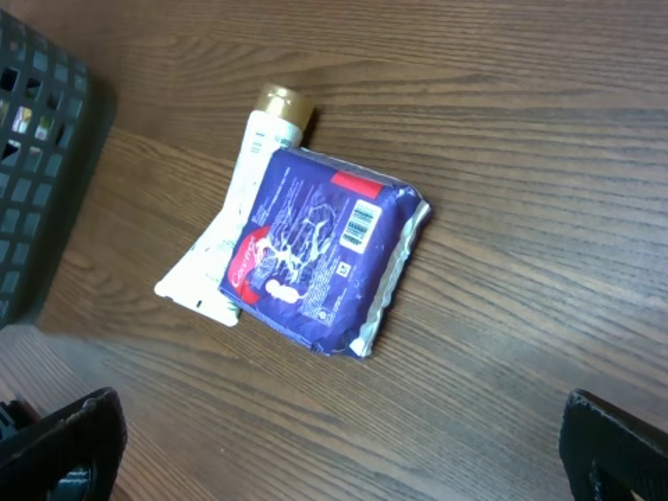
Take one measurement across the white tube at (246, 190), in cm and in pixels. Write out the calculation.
Actual span ≈ 20.7 cm
Edge pixels: (194, 309), (291, 90)
Span in pixels = √((291 - 194)² + (309 - 90)²) = 240 px
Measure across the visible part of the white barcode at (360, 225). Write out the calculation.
Actual span ≈ 3.2 cm
Edge pixels: (351, 248), (370, 203)
Span in pixels = √((370 - 351)² + (248 - 203)²) = 49 px
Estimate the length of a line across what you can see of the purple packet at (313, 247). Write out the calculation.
Actual span ≈ 12.0 cm
Edge pixels: (249, 220), (395, 282)
Span in pixels = √((395 - 249)² + (282 - 220)²) = 159 px
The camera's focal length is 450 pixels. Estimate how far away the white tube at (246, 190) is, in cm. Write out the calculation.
Distance = focal length · actual span / span in pixels = 450 · 20.7 / 240 = 38.8 cm
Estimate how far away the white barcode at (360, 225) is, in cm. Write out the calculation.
Distance = focal length · actual span / span in pixels = 450 · 3.2 / 49 = 29.4 cm
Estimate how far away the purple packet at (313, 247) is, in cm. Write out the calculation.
Distance = focal length · actual span / span in pixels = 450 · 12.0 / 159 = 34.0 cm
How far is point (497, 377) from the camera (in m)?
0.300
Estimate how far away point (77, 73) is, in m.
0.508
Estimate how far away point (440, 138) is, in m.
0.345
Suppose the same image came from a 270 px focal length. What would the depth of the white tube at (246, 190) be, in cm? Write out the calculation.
Distance = focal length · actual span / span in pixels = 270 · 20.7 / 240 = 23.3 cm
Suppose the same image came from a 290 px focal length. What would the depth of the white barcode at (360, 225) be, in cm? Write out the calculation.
Distance = focal length · actual span / span in pixels = 290 · 3.2 / 49 = 18.9 cm
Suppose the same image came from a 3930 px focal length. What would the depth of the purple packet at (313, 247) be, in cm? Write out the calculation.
Distance = focal length · actual span / span in pixels = 3930 · 12.0 / 159 = 296.6 cm
